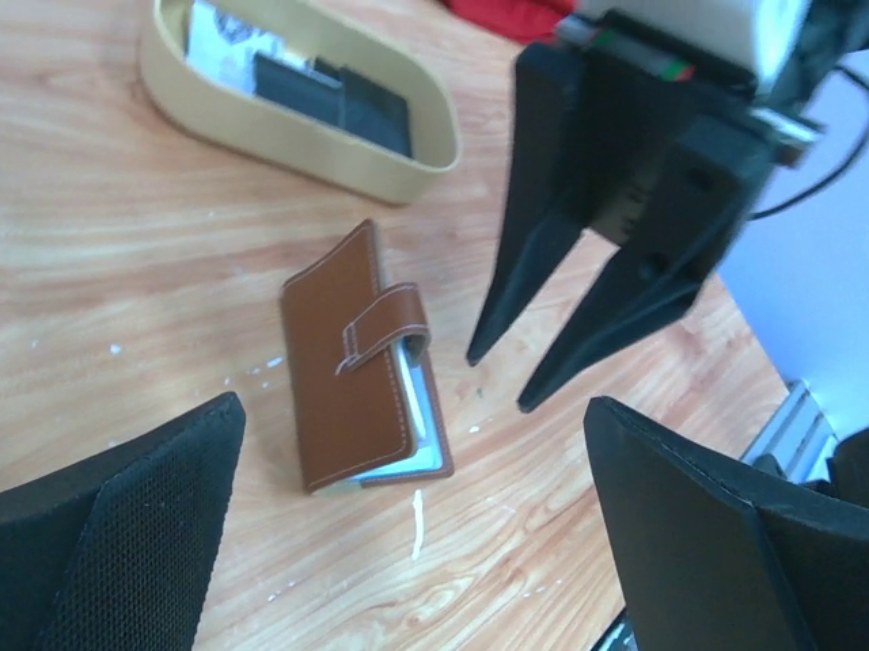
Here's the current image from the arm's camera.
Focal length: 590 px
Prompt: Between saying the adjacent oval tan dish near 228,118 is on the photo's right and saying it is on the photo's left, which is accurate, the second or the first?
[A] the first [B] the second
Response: B

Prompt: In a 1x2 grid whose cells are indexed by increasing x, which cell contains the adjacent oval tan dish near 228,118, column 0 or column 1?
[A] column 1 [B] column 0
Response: B

